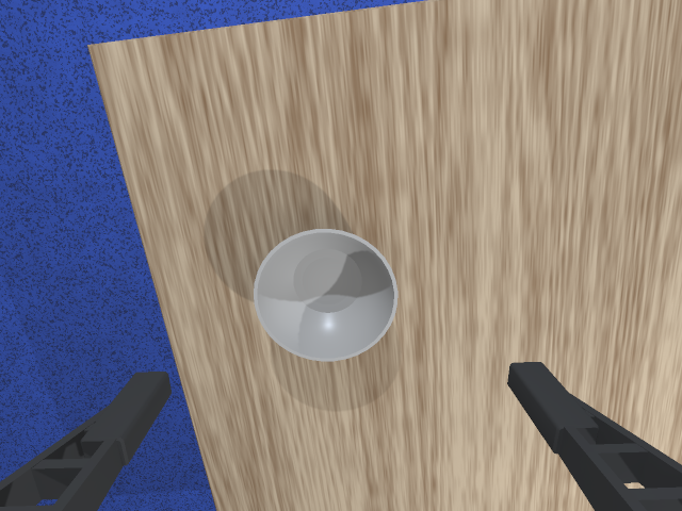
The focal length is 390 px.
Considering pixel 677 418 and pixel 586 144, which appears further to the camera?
pixel 677 418

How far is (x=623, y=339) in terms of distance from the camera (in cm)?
37.3

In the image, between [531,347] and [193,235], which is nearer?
[193,235]

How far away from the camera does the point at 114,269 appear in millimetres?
1014

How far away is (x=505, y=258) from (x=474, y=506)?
0.29 meters

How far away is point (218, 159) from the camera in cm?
32.7

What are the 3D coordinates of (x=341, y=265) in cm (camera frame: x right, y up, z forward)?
(0.0, -0.9, 35.0)

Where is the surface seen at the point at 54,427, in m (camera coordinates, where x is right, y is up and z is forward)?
(-0.849, -0.511, 1.170)

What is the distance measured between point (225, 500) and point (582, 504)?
397 millimetres

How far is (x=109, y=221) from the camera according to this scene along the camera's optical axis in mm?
975

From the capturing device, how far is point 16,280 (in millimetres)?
1026

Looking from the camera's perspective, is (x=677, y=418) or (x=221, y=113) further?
(x=677, y=418)

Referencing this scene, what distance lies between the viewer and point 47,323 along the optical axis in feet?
3.49

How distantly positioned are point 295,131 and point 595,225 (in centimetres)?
26.7

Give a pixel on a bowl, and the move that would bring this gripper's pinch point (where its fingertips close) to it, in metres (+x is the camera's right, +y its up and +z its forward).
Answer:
(325, 295), offset (-0.014, 0.001, 0.240)

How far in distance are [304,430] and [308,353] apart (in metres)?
0.12

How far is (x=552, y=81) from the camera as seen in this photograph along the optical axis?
306mm

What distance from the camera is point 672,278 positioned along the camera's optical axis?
0.35 metres
